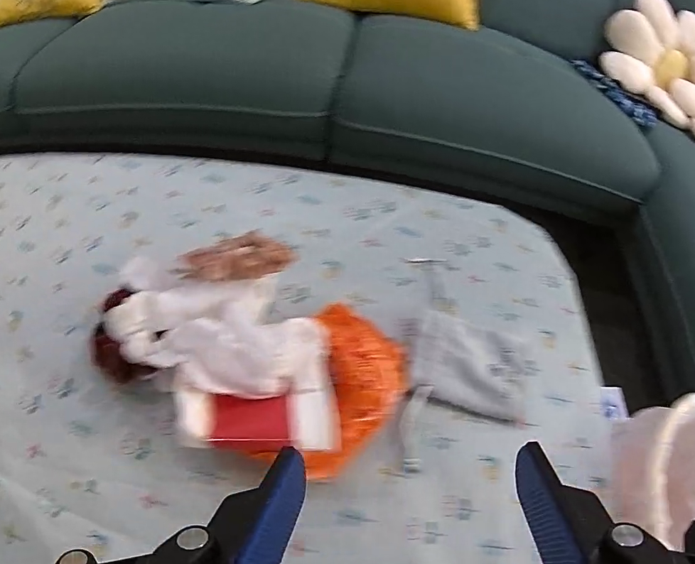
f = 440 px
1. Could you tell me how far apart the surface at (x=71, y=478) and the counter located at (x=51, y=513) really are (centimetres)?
3.0 centimetres
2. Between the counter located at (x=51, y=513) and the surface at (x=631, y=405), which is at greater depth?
the surface at (x=631, y=405)
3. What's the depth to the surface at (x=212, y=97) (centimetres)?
71.3 centimetres
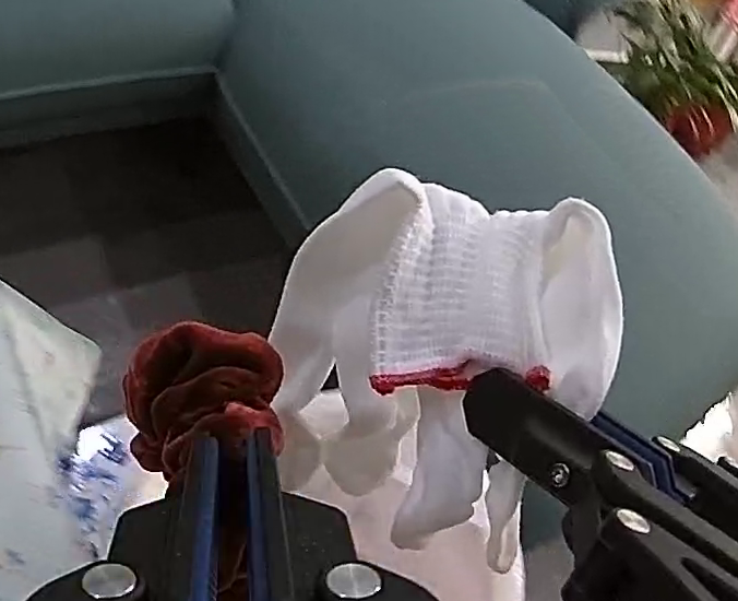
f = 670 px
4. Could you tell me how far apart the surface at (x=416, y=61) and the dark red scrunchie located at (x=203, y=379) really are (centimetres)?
81.7 centimetres
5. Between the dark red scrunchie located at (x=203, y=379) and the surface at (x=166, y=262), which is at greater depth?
the surface at (x=166, y=262)
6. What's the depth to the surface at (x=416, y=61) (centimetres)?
87.1 centimetres
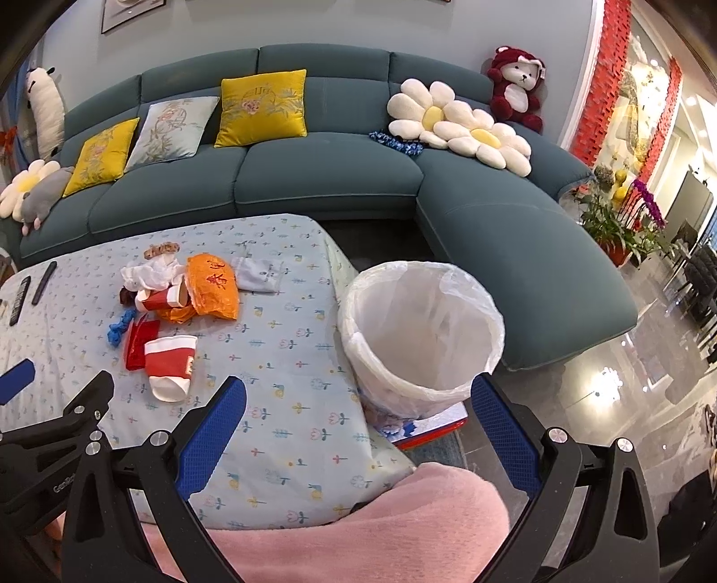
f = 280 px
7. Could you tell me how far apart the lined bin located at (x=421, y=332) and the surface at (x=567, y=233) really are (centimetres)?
72.8 centimetres
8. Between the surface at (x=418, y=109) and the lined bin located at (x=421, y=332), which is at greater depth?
the surface at (x=418, y=109)
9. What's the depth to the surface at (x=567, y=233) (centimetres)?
77.8 centimetres
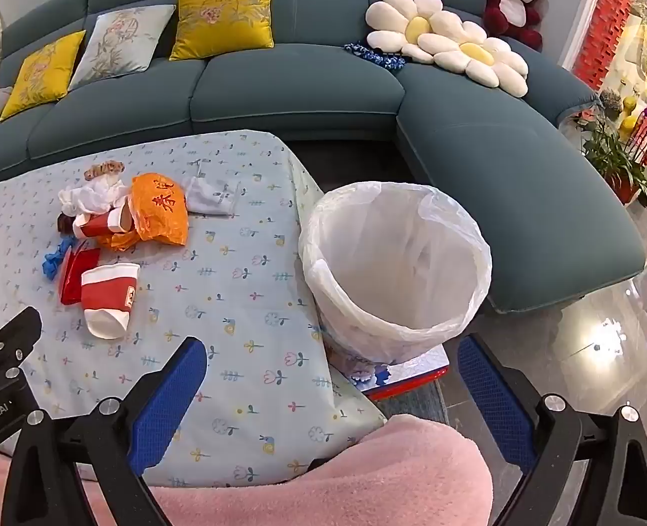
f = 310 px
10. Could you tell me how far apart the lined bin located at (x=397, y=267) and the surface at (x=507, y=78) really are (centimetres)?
108.7 centimetres
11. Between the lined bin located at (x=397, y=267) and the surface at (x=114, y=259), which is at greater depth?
the lined bin located at (x=397, y=267)
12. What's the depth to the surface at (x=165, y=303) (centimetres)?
34.2 centimetres
